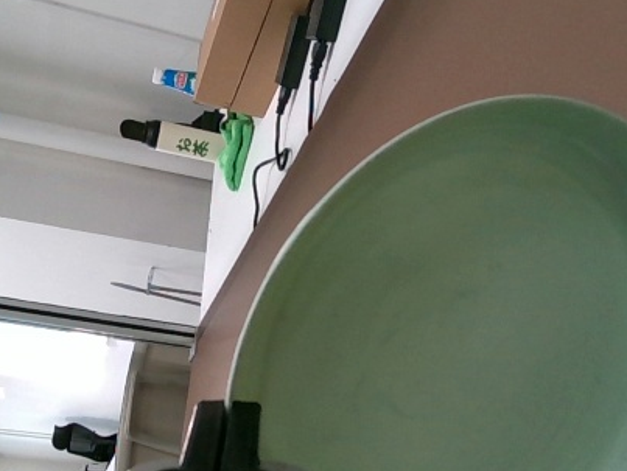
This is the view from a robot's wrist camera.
Could you estimate how far the bottle at (182, 139) is from the camera? Reply in plain English. Looking through the camera, the bottle at (182, 139) is about 1335 millimeters away.
Verify: the spot at pixel (304, 260) has smaller depth from the camera than the spot at pixel (388, 359). Answer yes or no. Yes
How far off is the spot at pixel (101, 44) from whoever took this picture? Reply in plain English. The spot at pixel (101, 44) appears at a camera distance of 2631 millimeters.
Check which of the spot at pixel (621, 190) and the spot at pixel (143, 470) is farther from the camera. Reply in plain English. Between the spot at pixel (621, 190) and the spot at pixel (143, 470), the one lying at greater depth is the spot at pixel (621, 190).
I need to know: is the spot at pixel (459, 75) nearer the camera than the spot at pixel (109, 226) is? Answer yes or no. Yes
